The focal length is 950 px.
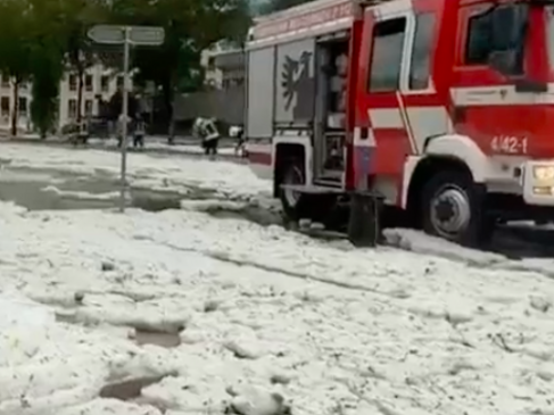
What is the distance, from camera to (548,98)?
952 cm

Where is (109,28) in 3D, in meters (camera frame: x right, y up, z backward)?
(-2.17, 2.31, -12.17)

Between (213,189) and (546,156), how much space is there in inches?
411

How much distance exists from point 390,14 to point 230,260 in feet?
13.1

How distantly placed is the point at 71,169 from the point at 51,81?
94.3ft

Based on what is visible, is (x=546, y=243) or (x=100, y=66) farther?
(x=100, y=66)

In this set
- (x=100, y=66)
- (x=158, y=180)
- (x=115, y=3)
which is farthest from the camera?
(x=100, y=66)

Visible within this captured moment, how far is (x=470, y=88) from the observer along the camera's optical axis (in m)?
10.2

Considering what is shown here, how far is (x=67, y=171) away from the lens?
2343 cm

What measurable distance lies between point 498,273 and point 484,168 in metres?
1.45

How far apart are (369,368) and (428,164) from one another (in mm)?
6022

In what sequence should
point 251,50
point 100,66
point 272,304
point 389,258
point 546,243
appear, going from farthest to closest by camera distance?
point 100,66, point 251,50, point 546,243, point 389,258, point 272,304

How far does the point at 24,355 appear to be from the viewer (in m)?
5.08

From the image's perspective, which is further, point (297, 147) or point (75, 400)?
point (297, 147)

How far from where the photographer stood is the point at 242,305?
23.2 ft

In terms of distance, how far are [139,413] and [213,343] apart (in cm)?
148

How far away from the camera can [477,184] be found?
34.6 feet

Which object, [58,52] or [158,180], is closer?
[158,180]

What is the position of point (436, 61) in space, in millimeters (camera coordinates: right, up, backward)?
(1735, 1601, -10714)

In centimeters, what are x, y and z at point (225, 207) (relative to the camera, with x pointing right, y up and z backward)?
(-85, 0, -1553)

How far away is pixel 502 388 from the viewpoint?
5.17 meters

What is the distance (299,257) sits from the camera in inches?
383

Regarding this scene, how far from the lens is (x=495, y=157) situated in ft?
32.9
